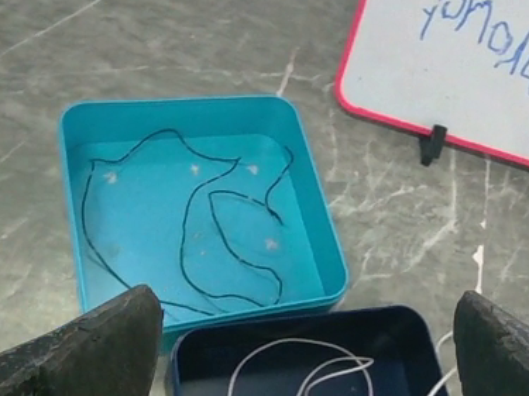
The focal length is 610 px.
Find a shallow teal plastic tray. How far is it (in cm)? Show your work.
Location: (198, 210)
Endpoints: (72, 233), (324, 199)
Apparent size = sqrt((324 - 72)^2 + (233 - 199)^2) = 254 px
True size: about 19.3 cm
Depth = focal length * true size / apparent size = 610 * 19.3 / 254 = 46.4 cm
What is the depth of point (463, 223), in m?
0.579
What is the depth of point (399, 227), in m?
0.554
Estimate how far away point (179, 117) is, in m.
0.502
